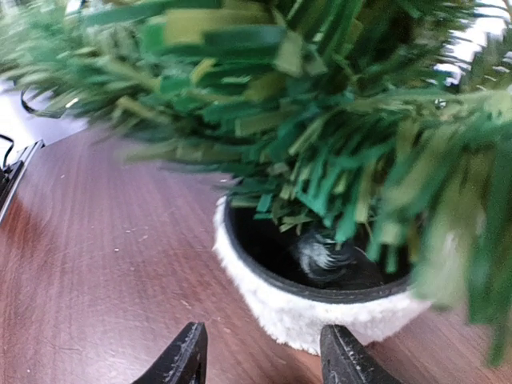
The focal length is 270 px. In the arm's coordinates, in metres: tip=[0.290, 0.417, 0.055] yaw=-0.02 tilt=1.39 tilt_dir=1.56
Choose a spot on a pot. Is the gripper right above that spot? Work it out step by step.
Pot: pixel (292, 311)
Spot straight below the gripper: (273, 368)
Gap right in the picture ≈ 0.011 m
Gap up in the picture ≈ 0.004 m
Picture right, in the arm's axes = (cos(yaw), sin(yaw)) = (cos(-0.02), sin(-0.02)) = (1.000, -0.020)
Picture up, in the arm's axes = (-sin(yaw), cos(yaw)) = (0.020, 1.000)
Move = gap right × picture right + gap up × picture up = 0.011 × (1.000, -0.020) + 0.004 × (0.020, 1.000) = (0.011, 0.004) m
New position = tip + move = (0.290, 0.417) + (0.011, 0.004) = (0.301, 0.421) m
Distance to move = √(0.011² + 0.004²) = 0.012 m
Lined up (within 0.02 m)? 0.012 < 0.02, so yes
